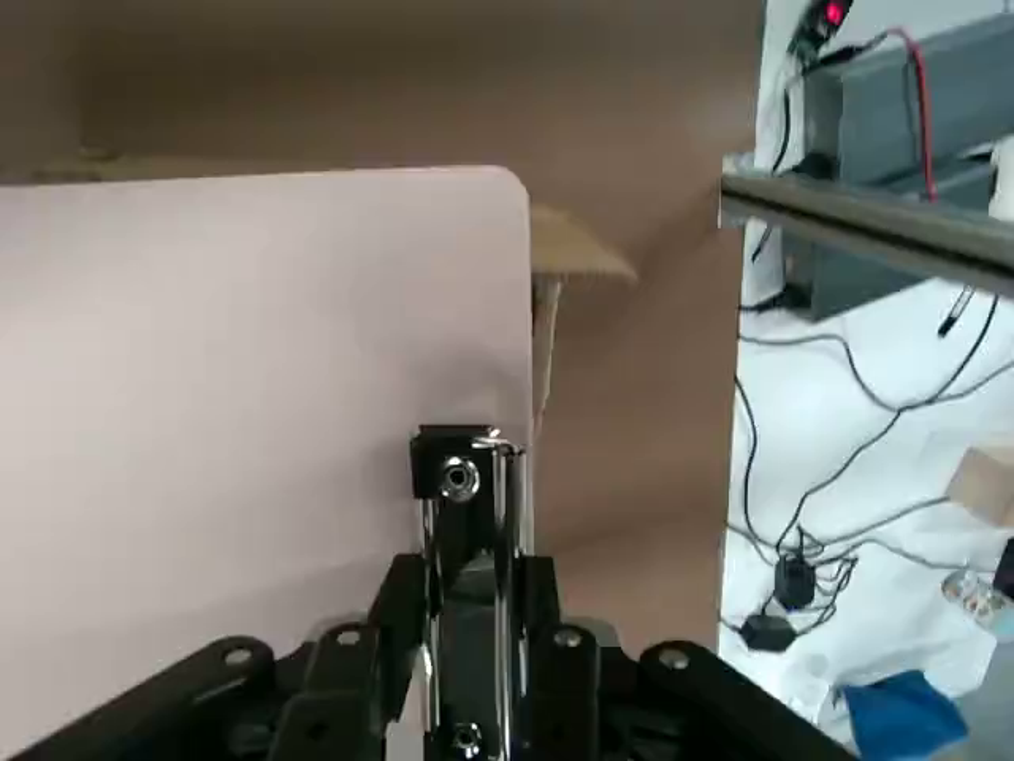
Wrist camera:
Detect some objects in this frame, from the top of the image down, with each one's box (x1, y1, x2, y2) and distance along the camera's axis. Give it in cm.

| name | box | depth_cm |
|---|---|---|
| gray metal box | [803, 14, 1014, 184] | 61.5 |
| red cable | [865, 27, 938, 203] | 60.9 |
| cardboard box | [0, 151, 637, 433] | 32.6 |
| white board | [0, 168, 531, 756] | 15.9 |
| metal bar | [721, 170, 1014, 296] | 39.7 |
| black cable | [738, 287, 791, 314] | 73.5 |
| black power adapter | [773, 555, 816, 612] | 97.0 |
| black power adapter | [738, 612, 797, 653] | 99.8 |
| blue cloth | [841, 671, 968, 761] | 116.0 |

